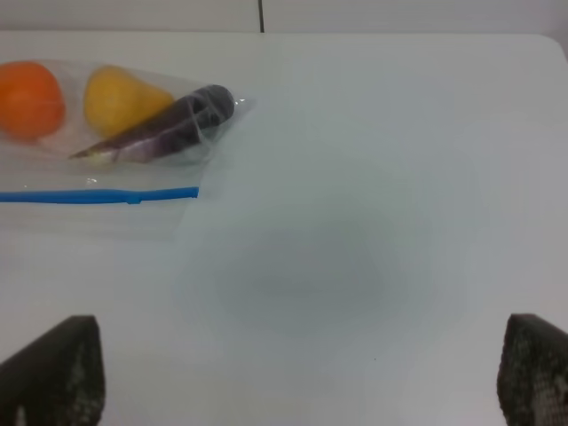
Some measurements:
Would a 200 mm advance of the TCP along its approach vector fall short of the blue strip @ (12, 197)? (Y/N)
Y
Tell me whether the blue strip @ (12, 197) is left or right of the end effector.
left
